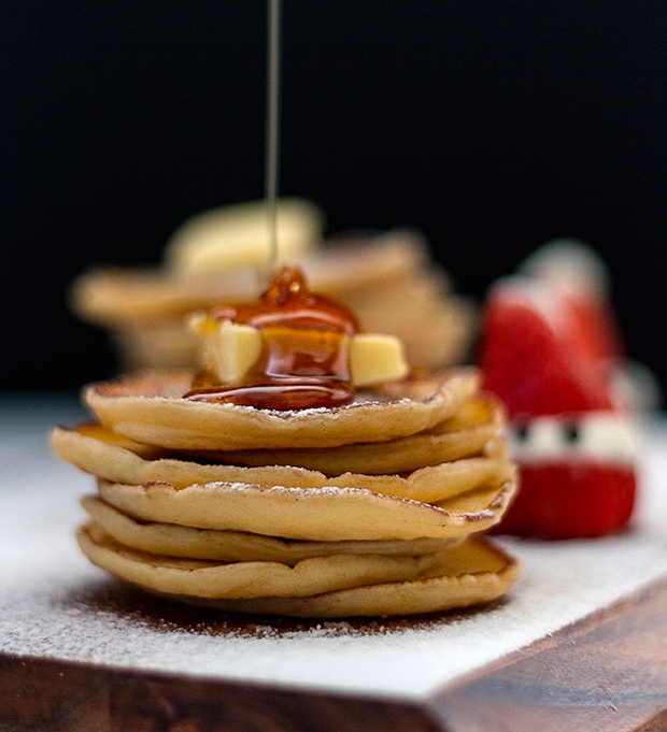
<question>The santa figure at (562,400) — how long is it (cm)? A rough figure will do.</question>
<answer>roughly 6 cm</answer>
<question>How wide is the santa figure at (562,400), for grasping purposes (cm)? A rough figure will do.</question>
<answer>roughly 3 cm</answer>
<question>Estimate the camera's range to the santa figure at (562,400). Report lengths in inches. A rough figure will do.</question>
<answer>roughly 14 in</answer>
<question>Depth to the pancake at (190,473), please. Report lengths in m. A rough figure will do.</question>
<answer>roughly 0.27 m</answer>
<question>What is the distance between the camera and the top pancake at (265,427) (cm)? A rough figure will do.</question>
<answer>roughly 27 cm</answer>
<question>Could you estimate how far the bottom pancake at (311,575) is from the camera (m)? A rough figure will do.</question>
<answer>roughly 0.27 m</answer>
